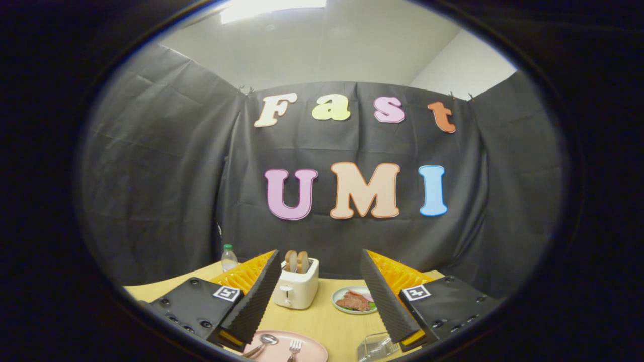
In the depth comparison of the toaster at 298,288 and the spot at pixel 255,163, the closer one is the toaster at 298,288.
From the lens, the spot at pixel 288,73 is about 185.3 cm away.
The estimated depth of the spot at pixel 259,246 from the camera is 80.6 cm.
